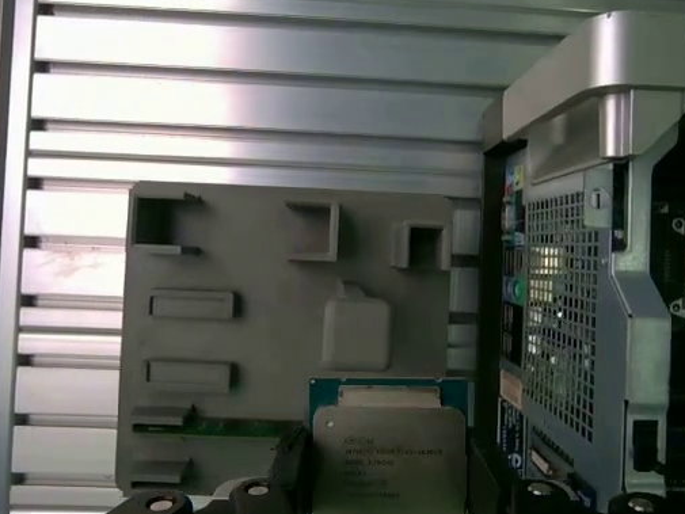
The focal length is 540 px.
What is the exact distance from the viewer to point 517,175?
1.089ft

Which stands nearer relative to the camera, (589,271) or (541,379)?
(589,271)

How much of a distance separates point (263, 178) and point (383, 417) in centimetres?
24.7

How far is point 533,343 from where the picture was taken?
30.0 cm

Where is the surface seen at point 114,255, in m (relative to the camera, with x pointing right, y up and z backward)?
(-0.154, 0.001, -0.367)

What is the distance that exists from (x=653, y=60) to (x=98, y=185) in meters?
0.33

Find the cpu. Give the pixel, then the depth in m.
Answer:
(384,468), 0.150 m

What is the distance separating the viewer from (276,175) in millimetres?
368

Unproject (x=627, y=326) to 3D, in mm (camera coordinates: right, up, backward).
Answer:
(109, -27, -204)

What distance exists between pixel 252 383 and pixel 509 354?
16.8 cm

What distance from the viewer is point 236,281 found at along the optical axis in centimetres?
36.3

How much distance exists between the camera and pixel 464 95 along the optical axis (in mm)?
370

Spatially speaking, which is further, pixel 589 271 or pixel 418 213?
pixel 418 213

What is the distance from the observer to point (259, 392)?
0.36 metres

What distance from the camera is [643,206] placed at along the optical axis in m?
0.22

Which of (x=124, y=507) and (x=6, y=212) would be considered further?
(x=6, y=212)

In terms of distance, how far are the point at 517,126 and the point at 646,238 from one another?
0.10 meters

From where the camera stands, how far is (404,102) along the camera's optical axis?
1.210 ft
